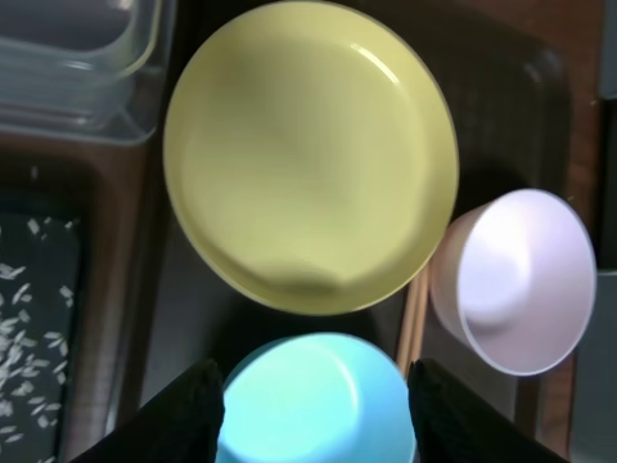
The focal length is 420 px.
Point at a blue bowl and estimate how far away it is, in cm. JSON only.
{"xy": [310, 399], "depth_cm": 26.0}
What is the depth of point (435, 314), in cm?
29.8
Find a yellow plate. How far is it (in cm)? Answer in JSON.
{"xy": [310, 153], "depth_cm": 26.5}
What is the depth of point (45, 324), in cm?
21.3
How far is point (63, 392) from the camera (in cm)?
21.5
